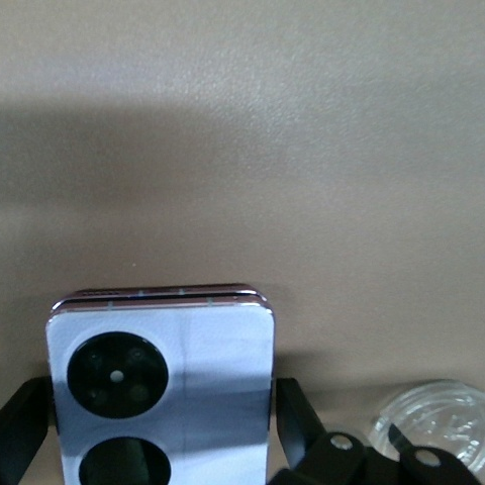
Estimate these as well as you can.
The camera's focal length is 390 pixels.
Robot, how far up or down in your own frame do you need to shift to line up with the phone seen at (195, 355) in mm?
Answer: Up 28 millimetres
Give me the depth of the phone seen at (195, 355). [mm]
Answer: 128 millimetres
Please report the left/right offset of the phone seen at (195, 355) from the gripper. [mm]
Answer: Right 13 millimetres
